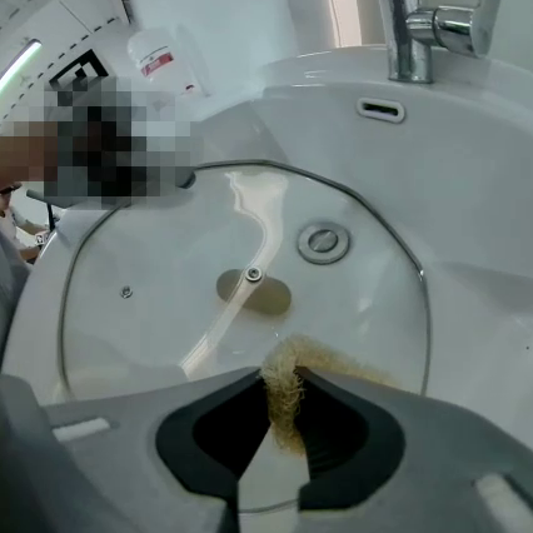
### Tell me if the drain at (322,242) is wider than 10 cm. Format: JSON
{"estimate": false}

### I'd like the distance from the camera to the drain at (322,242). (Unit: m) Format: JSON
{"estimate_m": 0.220}

